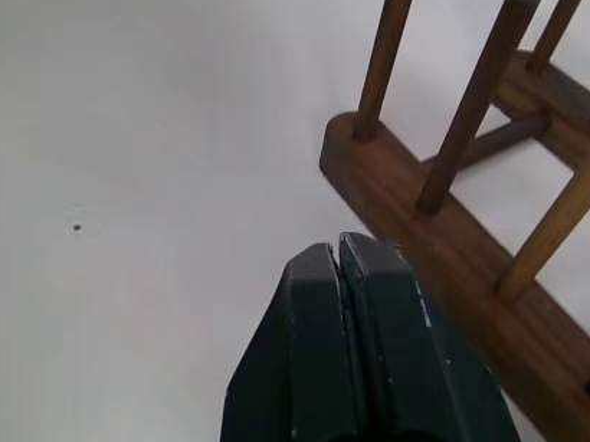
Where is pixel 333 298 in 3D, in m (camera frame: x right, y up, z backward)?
(0.005, -0.010, -0.075)

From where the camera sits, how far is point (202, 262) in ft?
0.629

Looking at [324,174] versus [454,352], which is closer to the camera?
[454,352]

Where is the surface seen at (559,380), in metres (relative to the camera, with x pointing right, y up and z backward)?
(0.076, -0.046, -0.163)

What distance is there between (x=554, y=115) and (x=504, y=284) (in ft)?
0.333

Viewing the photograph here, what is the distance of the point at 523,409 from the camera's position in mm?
171

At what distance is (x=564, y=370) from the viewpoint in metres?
0.165

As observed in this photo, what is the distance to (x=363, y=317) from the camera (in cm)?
7.2

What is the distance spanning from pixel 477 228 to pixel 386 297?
125 mm

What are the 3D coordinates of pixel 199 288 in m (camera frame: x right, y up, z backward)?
(-0.031, -0.022, -0.185)

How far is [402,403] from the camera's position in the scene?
0.060 m

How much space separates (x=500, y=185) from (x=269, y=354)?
18.0 centimetres

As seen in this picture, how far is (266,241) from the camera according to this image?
0.201 meters

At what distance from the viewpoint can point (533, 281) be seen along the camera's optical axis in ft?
0.574

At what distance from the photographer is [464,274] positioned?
0.181m

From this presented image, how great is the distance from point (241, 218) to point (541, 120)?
5.26 inches

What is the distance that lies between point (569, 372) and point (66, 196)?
17.3 cm

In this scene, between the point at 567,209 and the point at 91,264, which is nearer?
the point at 567,209

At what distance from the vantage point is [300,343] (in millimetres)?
68

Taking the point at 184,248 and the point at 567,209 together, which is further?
the point at 184,248

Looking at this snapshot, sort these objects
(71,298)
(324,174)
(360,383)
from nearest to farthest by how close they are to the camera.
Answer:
1. (360,383)
2. (71,298)
3. (324,174)

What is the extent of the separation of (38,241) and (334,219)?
0.103m

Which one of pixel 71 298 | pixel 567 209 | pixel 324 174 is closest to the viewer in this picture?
pixel 567 209
